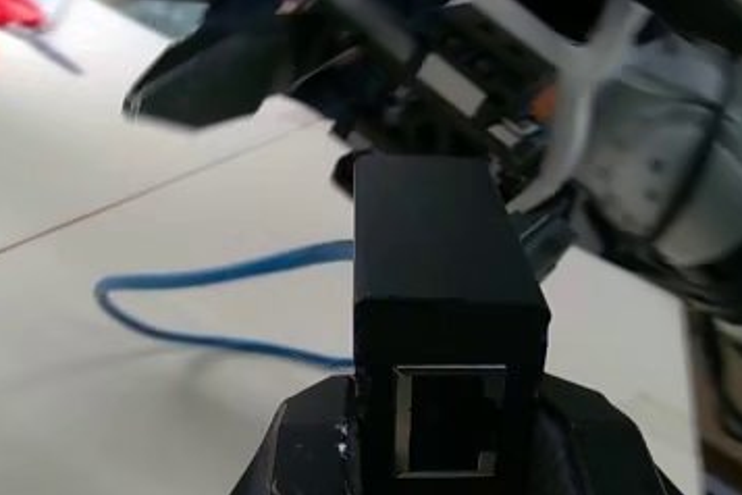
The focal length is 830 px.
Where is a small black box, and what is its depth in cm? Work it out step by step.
Pixel: (449, 304)
Opposite edges: (357, 424), (531, 426)
Size in the image = sqrt((531 - 357)**2 + (426 - 424)**2) = 174 px
Physical size ~ 1.9 cm
Distance = focal length * physical size / size in the image = 830 * 1.9 / 174 = 9.1 cm
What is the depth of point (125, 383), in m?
0.346
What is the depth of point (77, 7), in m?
0.757
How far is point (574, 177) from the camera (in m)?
0.288
